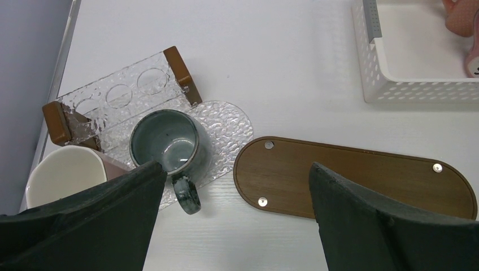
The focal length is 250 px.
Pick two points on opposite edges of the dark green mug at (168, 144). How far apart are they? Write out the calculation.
True size: about 10.1 cm
Endpoints: (141, 119), (202, 176)
Size in the image = sqrt((202 - 141)^2 + (176 - 119)^2) = 83 px
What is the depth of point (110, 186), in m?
0.10
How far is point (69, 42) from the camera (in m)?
0.46
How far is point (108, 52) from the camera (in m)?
0.43
